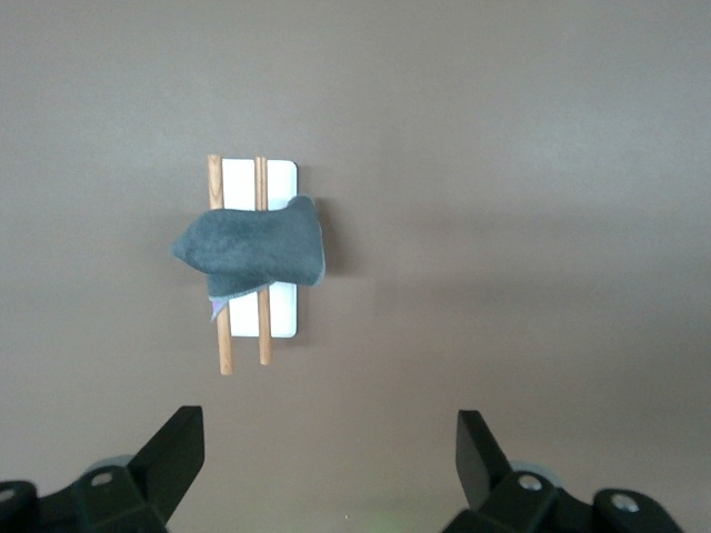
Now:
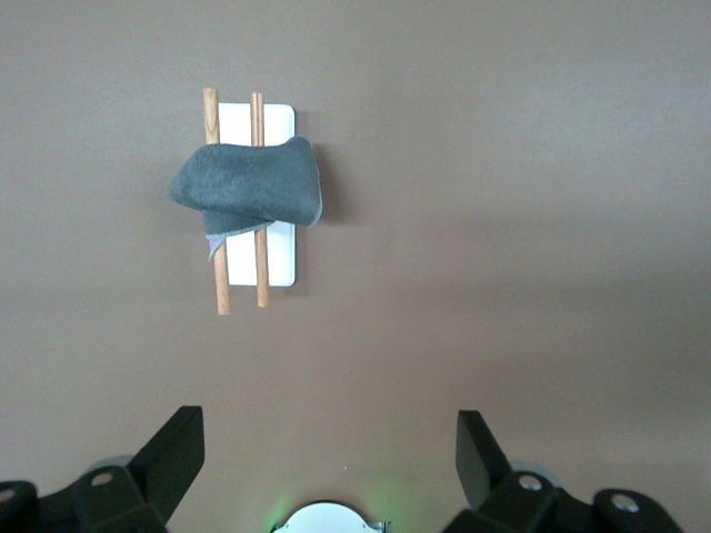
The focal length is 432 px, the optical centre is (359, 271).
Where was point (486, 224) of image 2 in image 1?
[486, 276]
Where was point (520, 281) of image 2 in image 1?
[521, 331]
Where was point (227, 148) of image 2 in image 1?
[231, 213]
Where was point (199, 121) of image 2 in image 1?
[202, 176]
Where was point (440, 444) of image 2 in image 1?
[442, 492]
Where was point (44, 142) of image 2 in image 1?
[48, 196]
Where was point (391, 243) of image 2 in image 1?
[393, 294]
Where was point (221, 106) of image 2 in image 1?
[224, 162]
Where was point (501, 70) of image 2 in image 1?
[501, 126]
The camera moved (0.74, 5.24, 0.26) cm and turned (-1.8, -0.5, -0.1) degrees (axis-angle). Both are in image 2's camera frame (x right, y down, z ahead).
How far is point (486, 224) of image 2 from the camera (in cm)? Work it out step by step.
Same point in image 1: (486, 276)
Lens distortion: small
With the camera's turn undone = (486, 276) rotated by (1.8, 0.5, 0.1) degrees = (490, 263)
Disparity in y = 263 − 224 = 39 px
Pixels from centre = 263 − 271 = -8 px
Depth = (focal length × move down − pixels from centre × move ahead) / disparity = (432 × 5.24 − (-8) × 0.26) / 39 = (2263.68 − (-2.08)) / 39 = 2265.76 / 39 = 58.1 cm
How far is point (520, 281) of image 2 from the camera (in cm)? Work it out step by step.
Same point in image 1: (521, 331)
Lens distortion: small
With the camera's turn undone = (521, 331) rotated by (1.8, 0.5, 0.1) degrees = (525, 318)
Disparity in y = 318 − 281 = 37 px
Pixels from centre = 318 − 271 = 47 px
Depth = (focal length × move down − pixels from centre × move ahead) / disparity = (432 × 5.24 − 47 × 0.26) / 37 = (2263.68 − 12.22) / 37 = 2251.46 / 37 = 60.9 cm
